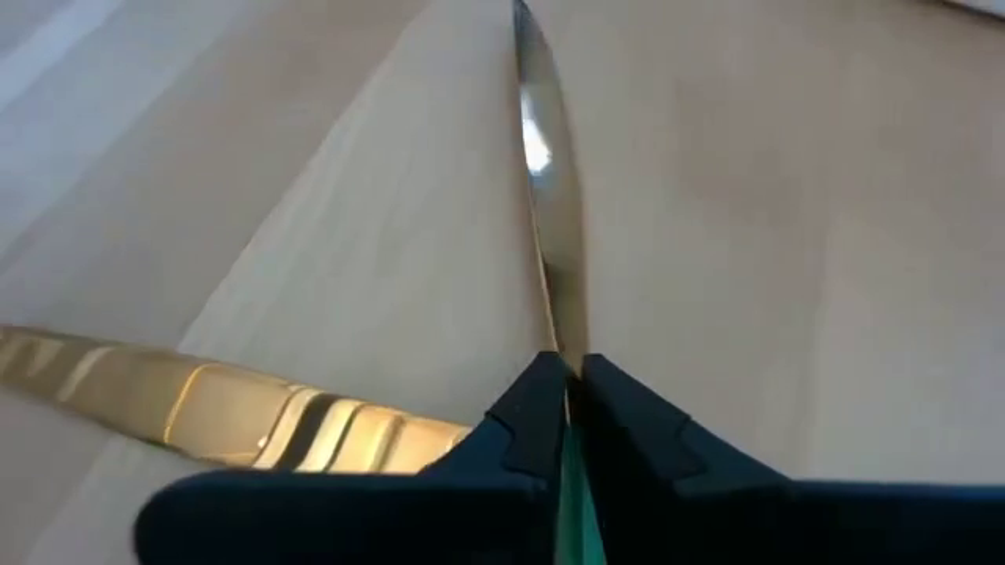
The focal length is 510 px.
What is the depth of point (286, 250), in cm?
12.0
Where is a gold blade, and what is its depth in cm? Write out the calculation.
Position in the image: (556, 204)
Edges: (530, 188), (578, 182)
Span in the image = sqrt((578 - 530)^2 + (188 - 182)^2) = 48 px
True span ≈ 1.3 cm
Depth = focal length * true span / span in the image = 510 * 1.3 / 48 = 13.8 cm
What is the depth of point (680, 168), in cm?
14.1
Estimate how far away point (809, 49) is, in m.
0.166
